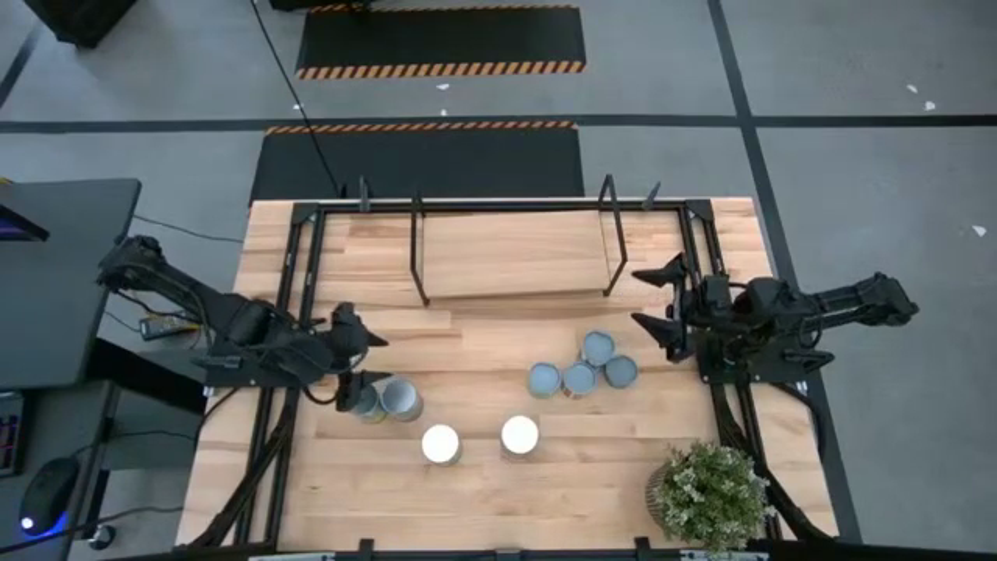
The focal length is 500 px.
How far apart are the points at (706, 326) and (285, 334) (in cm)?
65.3
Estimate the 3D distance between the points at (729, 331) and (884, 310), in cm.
27.6
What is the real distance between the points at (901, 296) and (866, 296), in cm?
9.7
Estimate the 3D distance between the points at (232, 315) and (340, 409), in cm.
21.4
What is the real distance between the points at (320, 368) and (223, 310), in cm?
16.3
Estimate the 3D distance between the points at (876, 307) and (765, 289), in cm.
23.5
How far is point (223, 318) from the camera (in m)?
0.704
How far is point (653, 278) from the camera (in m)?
0.833
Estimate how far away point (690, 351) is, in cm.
75.1
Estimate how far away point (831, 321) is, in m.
0.882
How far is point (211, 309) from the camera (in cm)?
71.0
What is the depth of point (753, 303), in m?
0.751
